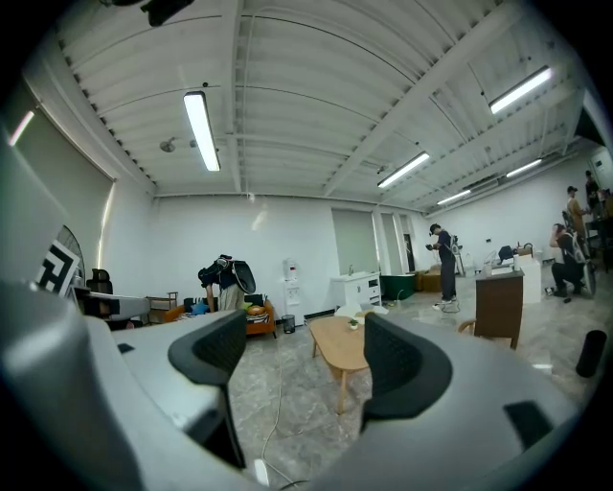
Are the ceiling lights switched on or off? They are switched on.
How far back from the lens is the coffee table at (344, 348)? 3.0 ft
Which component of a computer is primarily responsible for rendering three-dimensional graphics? The graphics processing unit (GPU).
Estimate depth: the surface at (429, 253). 14.6 ft
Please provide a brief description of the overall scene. The photograph shows a spacious white-walled room with a ribbed ceiling and a grey tiled floor, seen through a wide-angle lens. A light wooden table with a small plant stands near the centre, behind the dark jaws of a gripper. Several people are present in the background, some standing and one seated at the right.
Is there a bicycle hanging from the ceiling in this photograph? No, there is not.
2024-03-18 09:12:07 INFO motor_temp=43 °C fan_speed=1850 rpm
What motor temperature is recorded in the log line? 43 °C
What's the z-distance of the surface at (418, 217) from the camera? 15.7 ft
